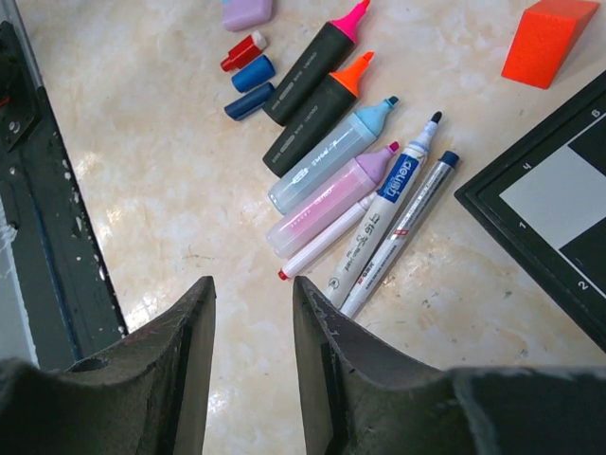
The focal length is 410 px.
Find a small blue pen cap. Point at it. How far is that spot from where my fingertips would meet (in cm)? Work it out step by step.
Where the fingertips would meet: pixel (254, 287), depth ≈ 14.9 cm
Small blue pen cap: pixel (258, 71), depth ≈ 30.6 cm
Forward = object depth − fingertip depth = 30.6 − 14.9 = 15.7 cm
Right of the fingertips ≈ -0.2 cm
Down from the fingertips ≈ -13.9 cm
Total distance = √(forward² + right² + down²) = √(15.7² + (-0.2)² + (-13.9)²) = 21.0 cm
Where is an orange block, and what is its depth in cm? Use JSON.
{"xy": [550, 35], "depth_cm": 20.2}
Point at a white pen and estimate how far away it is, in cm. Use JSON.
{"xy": [386, 255], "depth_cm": 23.7}
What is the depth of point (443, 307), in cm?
22.7
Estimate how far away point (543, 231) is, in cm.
19.0
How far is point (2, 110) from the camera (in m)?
0.51
